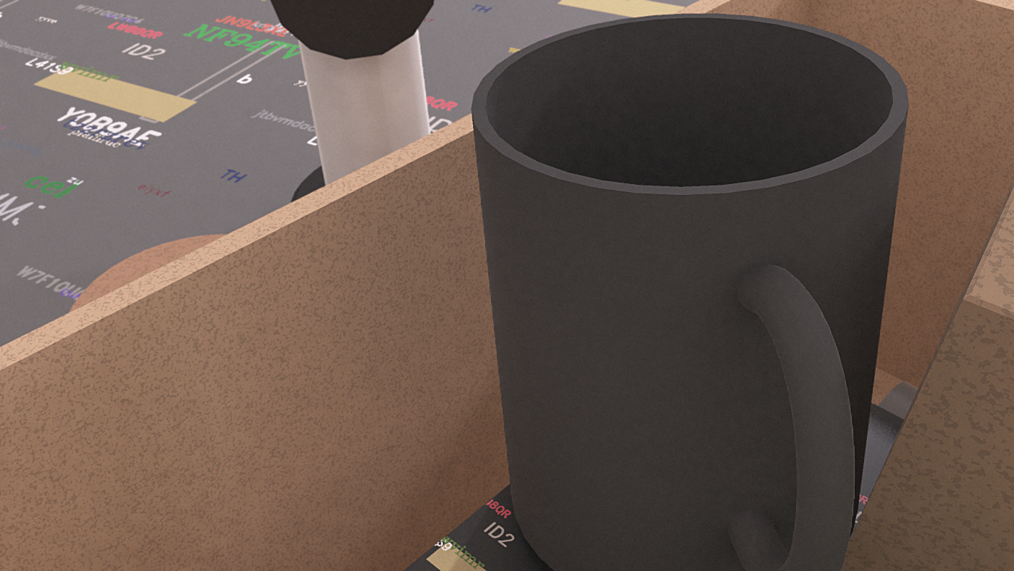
What's the length of the vector from the mug at (681, 283) to the spot at pixel (981, 483)? -> 6.9 centimeters.
What distance is there between the spot at pixel (824, 374) and the spot at pixel (295, 564)? -> 20.8 centimeters.
Tell me the distance from the viewpoint to the spot at pixel (824, 374). -> 19.6 centimeters.
Which is farther away in this picture, the mug at (681, 283) or the spot at pixel (161, 417)? -> The spot at pixel (161, 417).
Give the depth of the spot at pixel (269, 288) relative to the camera. -> 29.9 centimeters.
Using depth, how far is the spot at pixel (161, 417) from the spot at pixel (348, 23)? -> 23.6 centimeters.
